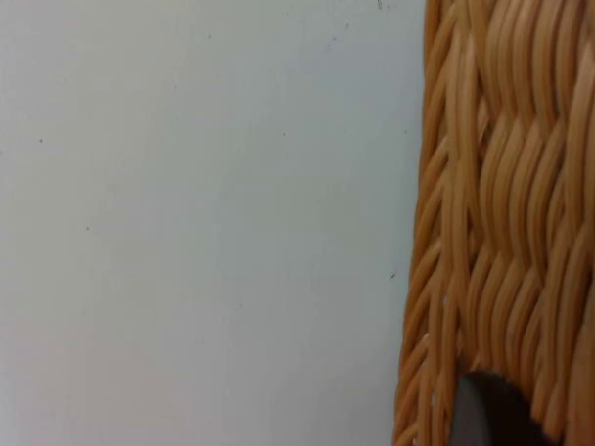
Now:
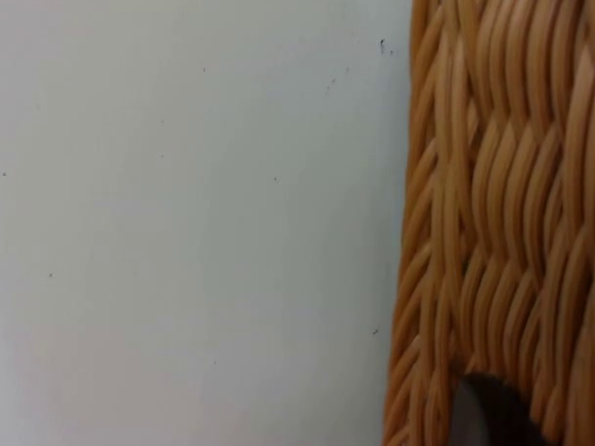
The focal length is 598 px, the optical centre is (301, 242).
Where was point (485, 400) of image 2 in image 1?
on the gripper
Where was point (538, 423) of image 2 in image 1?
on the gripper
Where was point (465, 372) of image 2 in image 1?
moved
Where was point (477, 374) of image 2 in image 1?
on the gripper
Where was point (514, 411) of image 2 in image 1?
on the gripper
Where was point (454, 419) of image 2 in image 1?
on the gripper
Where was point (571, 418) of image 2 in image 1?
on the gripper
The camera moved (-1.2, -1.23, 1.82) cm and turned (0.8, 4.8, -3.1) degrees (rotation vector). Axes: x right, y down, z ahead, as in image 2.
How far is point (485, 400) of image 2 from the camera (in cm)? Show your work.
Match in image 1: it moves with the camera, so can't triangulate
Depth by eye: about 10.1 cm
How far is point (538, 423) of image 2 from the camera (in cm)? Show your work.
Match in image 1: it moves with the camera, so can't triangulate
Depth by eye: about 9.2 cm
